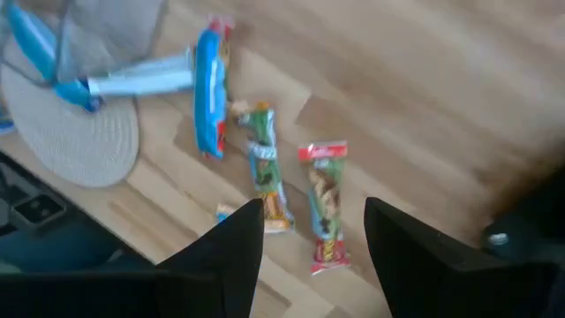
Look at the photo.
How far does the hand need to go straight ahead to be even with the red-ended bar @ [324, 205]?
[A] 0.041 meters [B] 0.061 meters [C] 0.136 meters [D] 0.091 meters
C
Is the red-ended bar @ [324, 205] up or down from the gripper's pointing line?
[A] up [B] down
B
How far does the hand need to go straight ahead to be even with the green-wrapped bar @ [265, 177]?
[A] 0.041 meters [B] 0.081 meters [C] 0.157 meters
C
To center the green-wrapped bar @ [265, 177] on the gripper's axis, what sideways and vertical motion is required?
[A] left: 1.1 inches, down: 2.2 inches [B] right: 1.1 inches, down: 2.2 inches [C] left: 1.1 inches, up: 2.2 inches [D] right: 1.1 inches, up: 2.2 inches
A
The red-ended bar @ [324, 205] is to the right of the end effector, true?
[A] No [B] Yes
B
